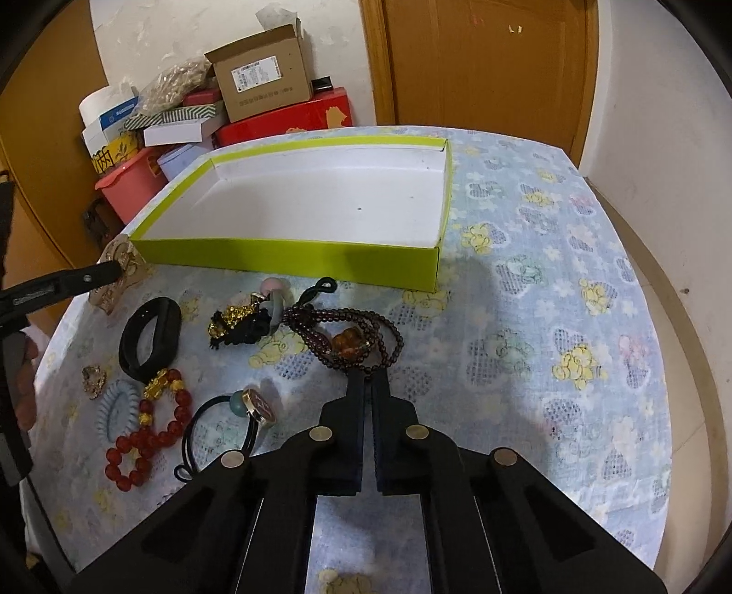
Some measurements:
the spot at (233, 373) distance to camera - 0.138 metres
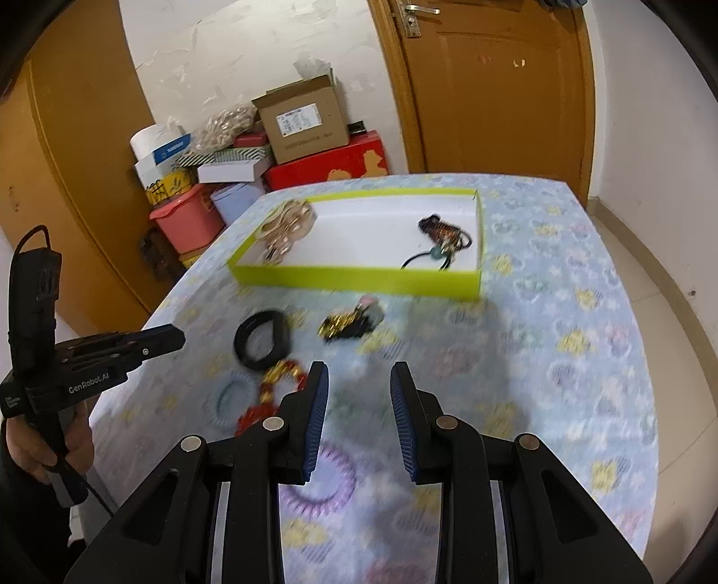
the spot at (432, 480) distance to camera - 0.064 metres
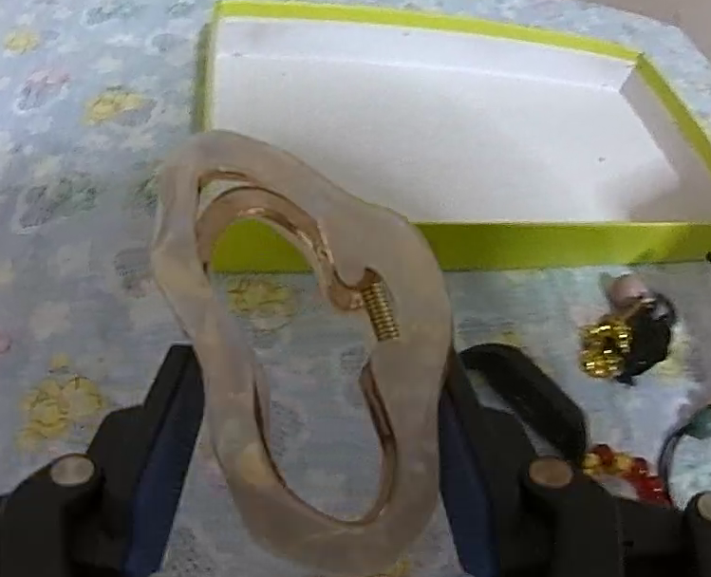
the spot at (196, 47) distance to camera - 0.296 metres
